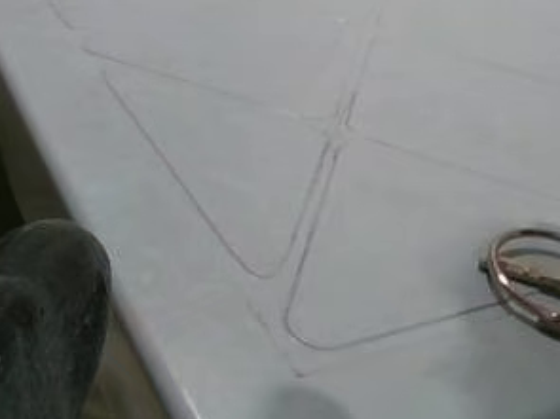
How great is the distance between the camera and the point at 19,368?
7.3cm

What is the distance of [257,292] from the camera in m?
0.194

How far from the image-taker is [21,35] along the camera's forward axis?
0.314 metres

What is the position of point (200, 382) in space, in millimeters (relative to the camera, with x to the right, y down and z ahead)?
(-17, 37, 165)

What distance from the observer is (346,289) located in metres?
0.200

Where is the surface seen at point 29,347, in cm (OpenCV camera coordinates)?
(-2.4, 1.3, 7.5)

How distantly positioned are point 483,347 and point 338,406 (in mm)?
43

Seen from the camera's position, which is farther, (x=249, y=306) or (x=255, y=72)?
(x=255, y=72)

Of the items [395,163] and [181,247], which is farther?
[395,163]

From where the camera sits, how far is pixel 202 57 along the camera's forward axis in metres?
0.317

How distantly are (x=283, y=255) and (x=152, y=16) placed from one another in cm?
18.4

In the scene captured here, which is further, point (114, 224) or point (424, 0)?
point (424, 0)

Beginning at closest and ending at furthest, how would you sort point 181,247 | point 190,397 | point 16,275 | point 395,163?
1. point 16,275
2. point 190,397
3. point 181,247
4. point 395,163

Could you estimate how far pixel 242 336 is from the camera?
7.06 inches

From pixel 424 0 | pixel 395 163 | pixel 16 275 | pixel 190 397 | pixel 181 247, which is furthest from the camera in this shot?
pixel 424 0

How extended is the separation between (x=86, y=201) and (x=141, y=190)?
0.017m

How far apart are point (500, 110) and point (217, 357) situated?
186mm

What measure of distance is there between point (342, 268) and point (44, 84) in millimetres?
137

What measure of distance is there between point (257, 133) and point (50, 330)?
0.191 meters

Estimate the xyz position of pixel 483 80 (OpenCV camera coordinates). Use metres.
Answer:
(0.089, -0.057, 0.335)

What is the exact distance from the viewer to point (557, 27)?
16.30 inches

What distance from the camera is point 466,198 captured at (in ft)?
0.813

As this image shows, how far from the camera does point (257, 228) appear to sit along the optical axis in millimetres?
218
